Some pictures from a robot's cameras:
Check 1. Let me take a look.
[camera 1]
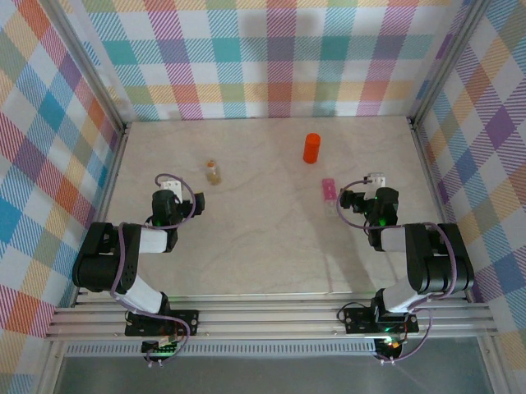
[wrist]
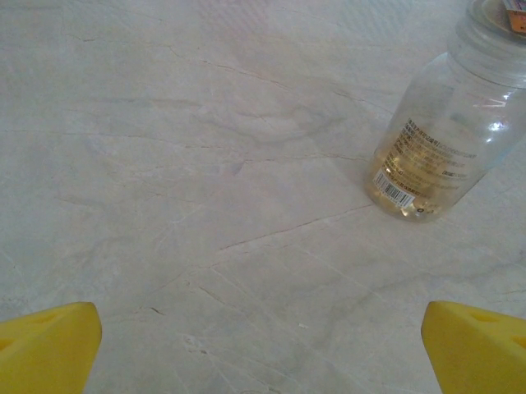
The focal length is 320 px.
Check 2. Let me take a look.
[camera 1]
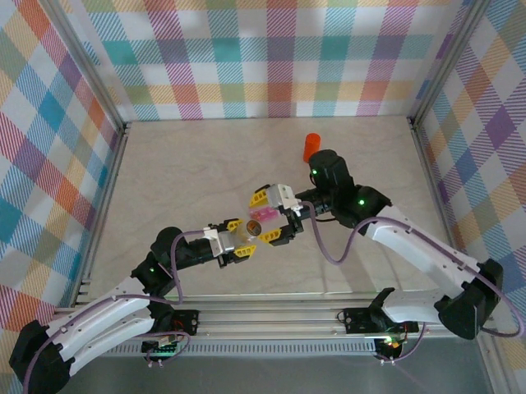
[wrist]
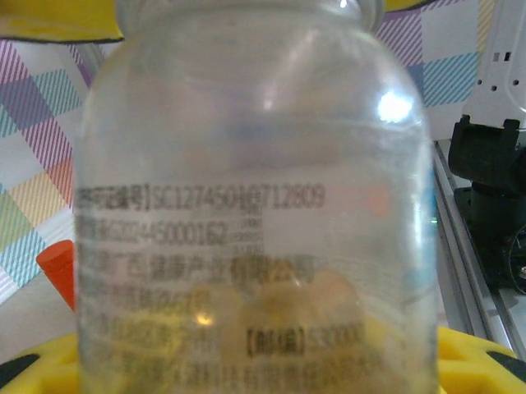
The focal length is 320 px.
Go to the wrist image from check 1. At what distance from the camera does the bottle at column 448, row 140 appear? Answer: 13.0 centimetres.
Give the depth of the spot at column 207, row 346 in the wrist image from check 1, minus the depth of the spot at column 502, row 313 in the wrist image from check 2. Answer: -18.5 centimetres.
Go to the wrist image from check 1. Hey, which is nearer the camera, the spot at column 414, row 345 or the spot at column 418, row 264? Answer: The spot at column 414, row 345.
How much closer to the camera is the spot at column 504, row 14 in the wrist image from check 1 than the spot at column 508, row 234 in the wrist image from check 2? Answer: 27.1 centimetres.
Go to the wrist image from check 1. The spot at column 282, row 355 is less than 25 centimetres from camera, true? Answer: Yes.
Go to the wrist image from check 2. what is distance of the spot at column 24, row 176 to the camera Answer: 63.8 centimetres.
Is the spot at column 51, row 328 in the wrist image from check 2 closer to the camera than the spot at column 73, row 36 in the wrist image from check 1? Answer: No.
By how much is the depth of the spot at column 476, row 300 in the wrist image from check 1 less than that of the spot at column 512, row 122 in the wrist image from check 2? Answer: 16.0 centimetres.
